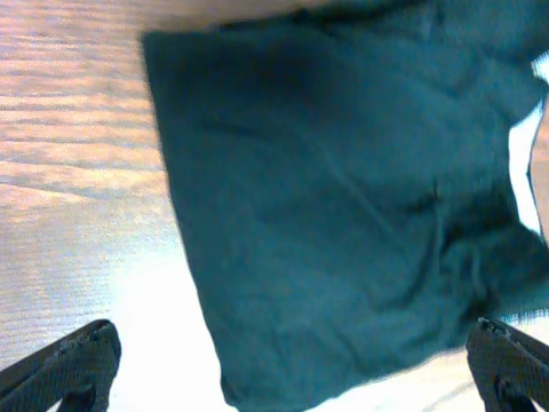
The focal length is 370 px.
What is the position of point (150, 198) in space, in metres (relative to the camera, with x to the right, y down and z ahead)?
(-0.085, -0.005, 0.261)

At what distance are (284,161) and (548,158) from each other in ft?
0.78

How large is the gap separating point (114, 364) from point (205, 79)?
208 millimetres

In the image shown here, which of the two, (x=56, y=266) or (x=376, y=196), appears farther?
(x=376, y=196)

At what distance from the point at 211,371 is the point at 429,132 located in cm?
24.8

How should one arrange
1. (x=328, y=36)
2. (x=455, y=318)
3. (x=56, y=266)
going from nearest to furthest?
1. (x=56, y=266)
2. (x=328, y=36)
3. (x=455, y=318)

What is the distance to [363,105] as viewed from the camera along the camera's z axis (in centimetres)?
28.2

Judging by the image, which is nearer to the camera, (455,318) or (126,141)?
(126,141)

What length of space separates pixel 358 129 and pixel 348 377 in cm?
19.0

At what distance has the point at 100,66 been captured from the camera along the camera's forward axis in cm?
25.3

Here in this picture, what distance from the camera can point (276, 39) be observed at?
0.879 feet

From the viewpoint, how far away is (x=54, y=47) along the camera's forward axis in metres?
0.25

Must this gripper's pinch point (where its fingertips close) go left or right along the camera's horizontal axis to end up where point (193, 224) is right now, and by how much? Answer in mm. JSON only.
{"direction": "left", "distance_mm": 61}

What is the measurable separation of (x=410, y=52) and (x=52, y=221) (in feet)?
0.94

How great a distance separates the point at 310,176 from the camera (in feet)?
0.91

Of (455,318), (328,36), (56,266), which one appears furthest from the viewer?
(455,318)

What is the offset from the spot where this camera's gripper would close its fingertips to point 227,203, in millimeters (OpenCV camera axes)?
(-38, -36, 174)

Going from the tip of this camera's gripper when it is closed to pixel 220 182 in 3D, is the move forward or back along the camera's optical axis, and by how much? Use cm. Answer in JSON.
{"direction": "forward", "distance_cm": 17.2}

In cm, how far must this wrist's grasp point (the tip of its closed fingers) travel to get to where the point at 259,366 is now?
19.6

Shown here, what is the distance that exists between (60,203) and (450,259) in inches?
11.51

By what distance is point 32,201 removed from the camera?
9.85 inches

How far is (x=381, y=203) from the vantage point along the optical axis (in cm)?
28.7

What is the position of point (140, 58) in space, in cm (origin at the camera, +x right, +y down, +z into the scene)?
(-9.1, -10.0, 25.6)

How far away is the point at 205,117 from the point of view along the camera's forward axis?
0.26 metres

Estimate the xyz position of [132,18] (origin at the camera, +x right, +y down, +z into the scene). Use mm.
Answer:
(-96, -126, 255)

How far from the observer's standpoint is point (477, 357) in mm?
89

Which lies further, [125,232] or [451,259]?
[451,259]
